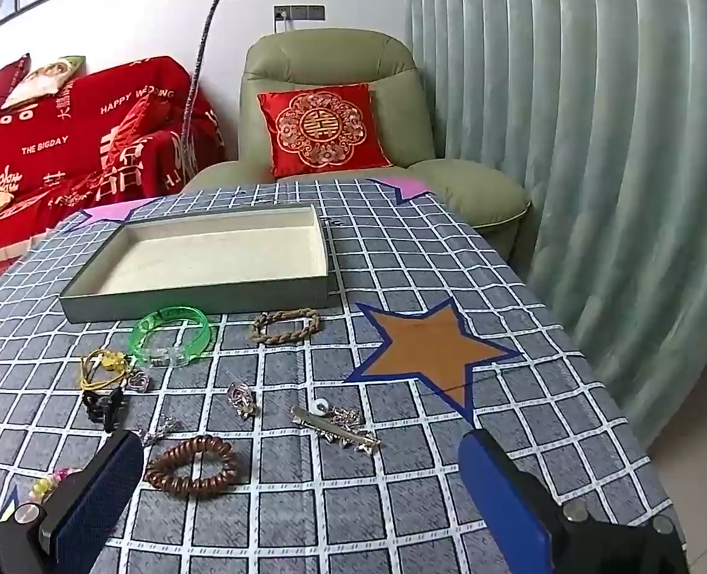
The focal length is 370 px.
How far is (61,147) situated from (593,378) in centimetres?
208.9

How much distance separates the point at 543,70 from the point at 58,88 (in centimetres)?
202.7

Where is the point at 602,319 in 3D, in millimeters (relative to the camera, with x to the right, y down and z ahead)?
(577, 56, 717)

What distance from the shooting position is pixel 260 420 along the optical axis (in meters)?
0.245

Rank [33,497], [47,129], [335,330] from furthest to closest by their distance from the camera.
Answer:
[47,129] → [335,330] → [33,497]

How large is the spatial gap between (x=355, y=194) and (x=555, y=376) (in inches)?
19.12

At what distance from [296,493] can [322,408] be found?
6.9 cm

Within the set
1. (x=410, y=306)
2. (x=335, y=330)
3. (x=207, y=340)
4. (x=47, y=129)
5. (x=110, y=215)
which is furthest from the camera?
(x=47, y=129)

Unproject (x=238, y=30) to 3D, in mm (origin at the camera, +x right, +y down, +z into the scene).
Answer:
(-521, -1337, 1524)

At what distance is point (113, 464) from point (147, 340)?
269mm

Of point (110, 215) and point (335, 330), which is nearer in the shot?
point (335, 330)

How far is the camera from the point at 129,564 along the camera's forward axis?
13.9 cm

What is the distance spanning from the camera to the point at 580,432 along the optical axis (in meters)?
0.240

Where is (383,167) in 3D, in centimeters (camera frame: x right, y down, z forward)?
(11.1, -41.0, 124.0)

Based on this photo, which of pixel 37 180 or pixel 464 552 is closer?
pixel 464 552

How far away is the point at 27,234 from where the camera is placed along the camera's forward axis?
0.970 meters

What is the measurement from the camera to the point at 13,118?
47.34 inches

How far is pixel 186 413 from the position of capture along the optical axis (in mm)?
243

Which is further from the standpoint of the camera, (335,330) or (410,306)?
(410,306)

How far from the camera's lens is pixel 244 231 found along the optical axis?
515 mm

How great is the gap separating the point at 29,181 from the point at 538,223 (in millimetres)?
2186

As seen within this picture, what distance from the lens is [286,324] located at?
339mm

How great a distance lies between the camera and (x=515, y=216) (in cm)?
96.0
